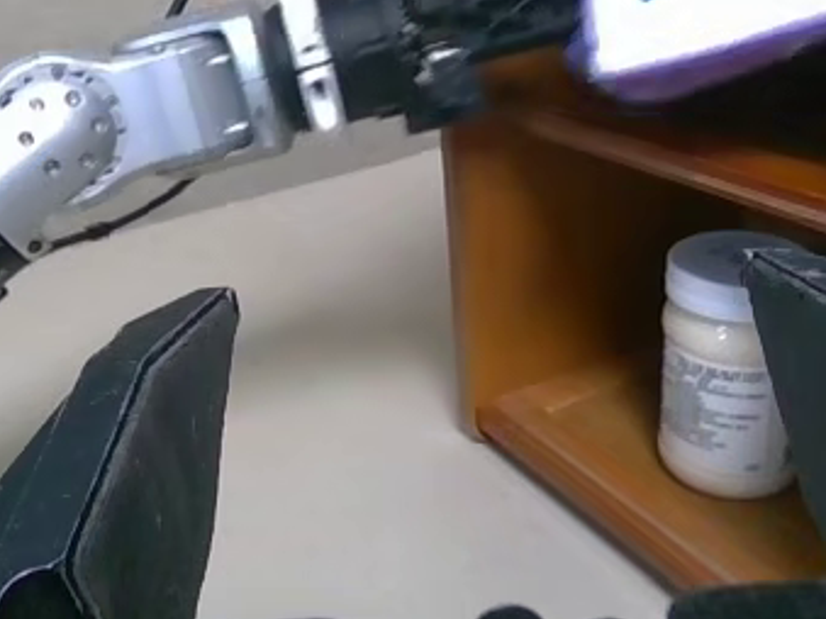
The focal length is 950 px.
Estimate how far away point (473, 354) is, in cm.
44.7
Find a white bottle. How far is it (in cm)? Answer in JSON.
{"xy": [720, 425], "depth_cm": 38.0}
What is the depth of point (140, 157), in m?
0.323
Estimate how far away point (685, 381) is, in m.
0.387
